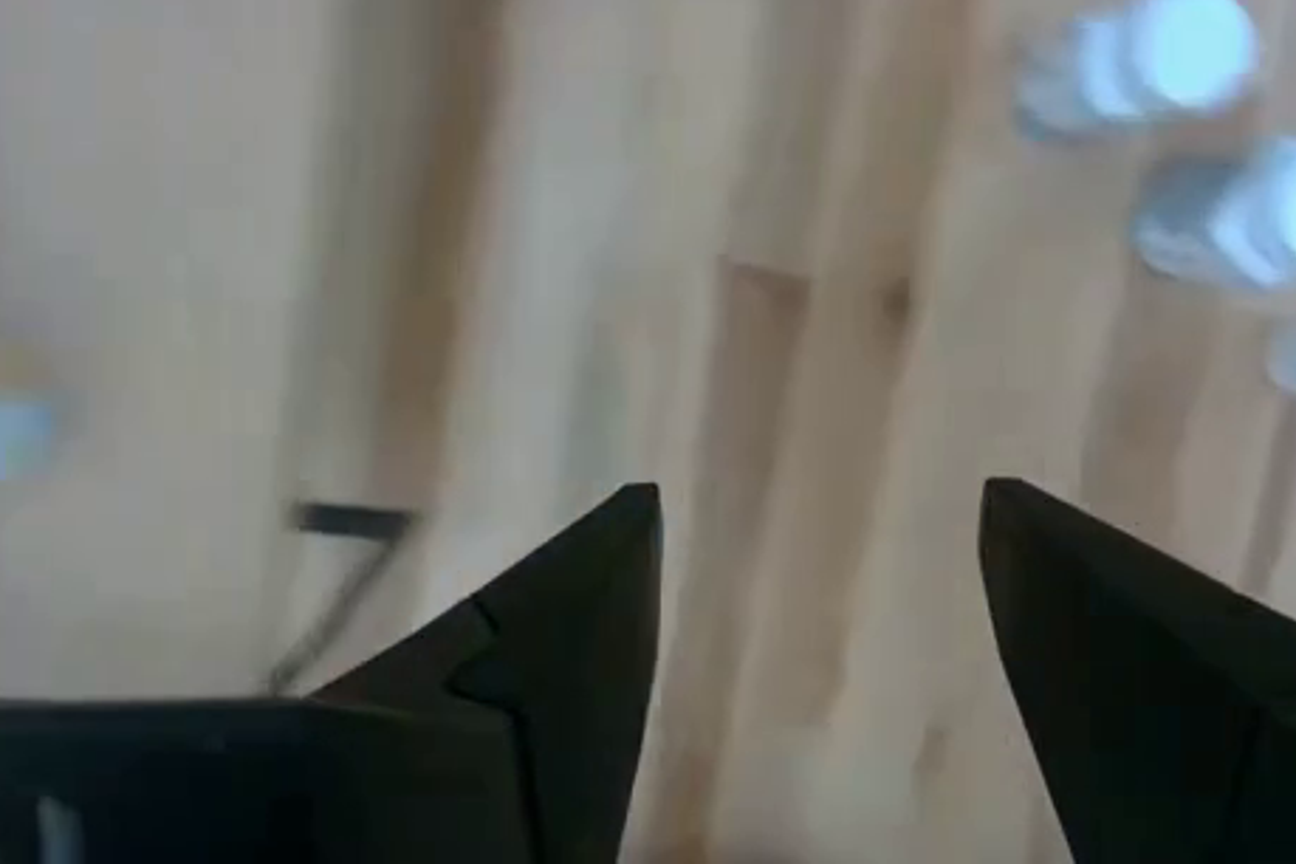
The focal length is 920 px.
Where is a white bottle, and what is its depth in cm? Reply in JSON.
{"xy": [1153, 60], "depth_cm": 29.0}
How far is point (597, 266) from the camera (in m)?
0.35
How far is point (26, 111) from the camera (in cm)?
31.8
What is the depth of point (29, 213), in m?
0.32
